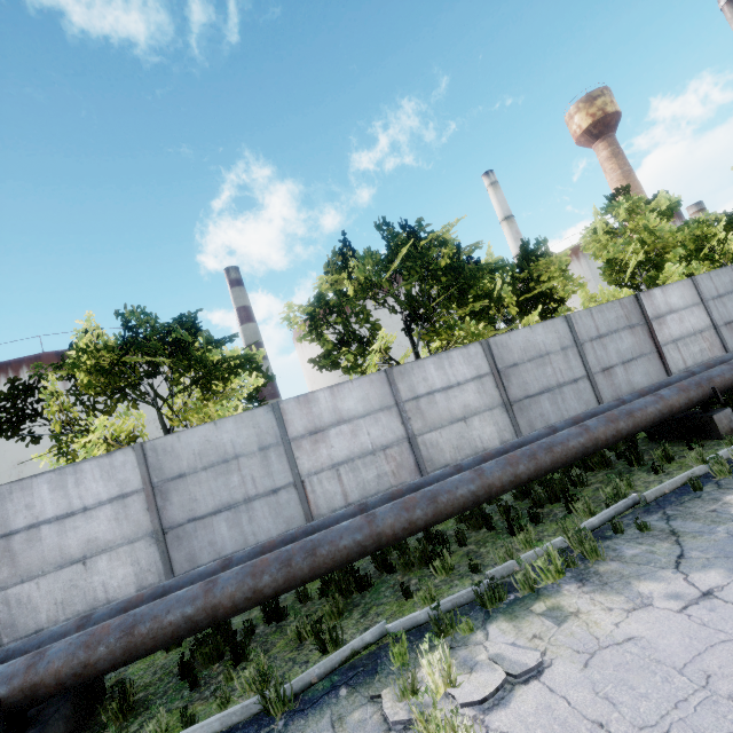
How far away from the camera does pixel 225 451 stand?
318 inches

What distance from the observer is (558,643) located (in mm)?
3650

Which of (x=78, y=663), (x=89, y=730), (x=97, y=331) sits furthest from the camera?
(x=97, y=331)

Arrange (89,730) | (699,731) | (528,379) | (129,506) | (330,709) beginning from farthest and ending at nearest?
(528,379)
(129,506)
(89,730)
(330,709)
(699,731)

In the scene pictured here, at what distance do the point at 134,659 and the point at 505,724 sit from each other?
4412mm

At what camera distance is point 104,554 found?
23.5 feet

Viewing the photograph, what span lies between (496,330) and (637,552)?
36.1ft

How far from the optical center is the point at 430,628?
457cm

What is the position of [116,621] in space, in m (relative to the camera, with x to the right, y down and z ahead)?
(-3.23, 3.29, 4.73)

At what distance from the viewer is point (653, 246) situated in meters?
15.1

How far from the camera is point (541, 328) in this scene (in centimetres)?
1055

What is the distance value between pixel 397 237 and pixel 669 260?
11.8 m

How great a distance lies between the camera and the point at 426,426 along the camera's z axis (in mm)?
9273

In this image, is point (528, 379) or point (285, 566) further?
point (528, 379)

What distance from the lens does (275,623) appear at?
6078 millimetres

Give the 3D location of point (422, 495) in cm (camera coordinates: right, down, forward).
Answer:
(90, 209, 594)

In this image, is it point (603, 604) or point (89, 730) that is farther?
point (89, 730)

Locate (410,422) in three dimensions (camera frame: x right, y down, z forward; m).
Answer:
(1.11, 1.39, 9.20)

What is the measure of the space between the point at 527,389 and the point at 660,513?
490 centimetres

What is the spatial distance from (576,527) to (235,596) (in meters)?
5.04

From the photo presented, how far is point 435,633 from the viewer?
4426 mm

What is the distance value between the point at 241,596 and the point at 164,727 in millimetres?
1361

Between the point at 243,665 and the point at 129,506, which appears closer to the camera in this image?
the point at 243,665
